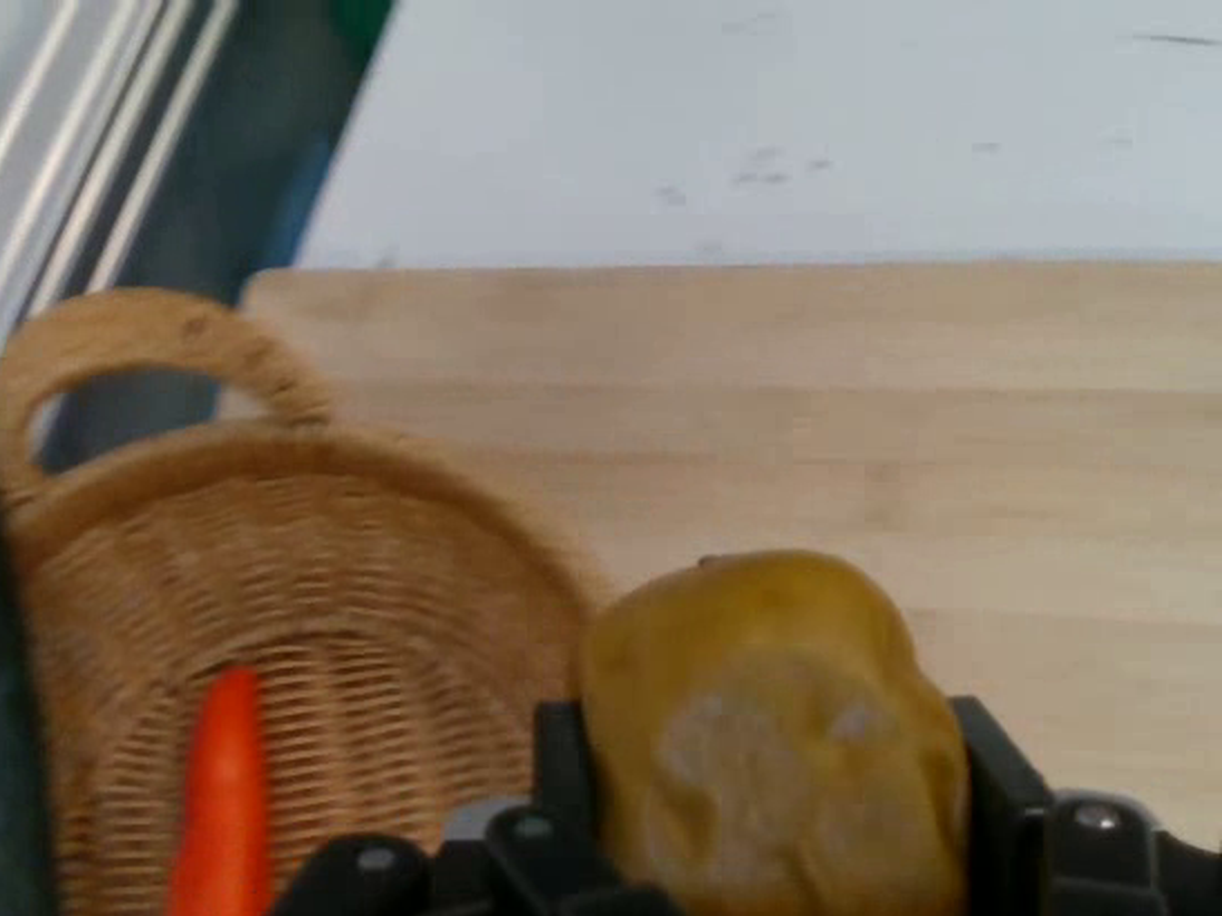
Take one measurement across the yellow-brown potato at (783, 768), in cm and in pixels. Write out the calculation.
Physical size ≈ 4.2 cm
Endpoints: (599, 779), (965, 758)
Apparent size = sqrt((965 - 599)^2 + (779 - 758)^2) = 367 px
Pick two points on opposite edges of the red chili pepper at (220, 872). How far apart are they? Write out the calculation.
Physical size ≈ 2.8 cm
Endpoints: (175, 865), (270, 880)
Apparent size = sqrt((270 - 175)^2 + (880 - 865)^2) = 96 px
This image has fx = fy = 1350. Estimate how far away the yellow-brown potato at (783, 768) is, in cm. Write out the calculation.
Distance = focal length * physical size / apparent size = 1350 * 4.2 / 367 = 15.4 cm
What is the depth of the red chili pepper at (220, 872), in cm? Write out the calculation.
Distance = focal length * physical size / apparent size = 1350 * 2.8 / 96 = 39.4 cm
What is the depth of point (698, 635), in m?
0.160
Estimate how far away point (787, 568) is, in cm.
16.9
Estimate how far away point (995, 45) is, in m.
0.486
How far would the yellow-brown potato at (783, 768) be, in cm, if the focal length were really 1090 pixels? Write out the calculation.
Distance = focal length * physical size / apparent size = 1090 * 4.2 / 367 = 12.5 cm
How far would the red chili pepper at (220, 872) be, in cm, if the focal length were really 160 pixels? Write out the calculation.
Distance = focal length * physical size / apparent size = 160 * 2.8 / 96 = 4.7 cm
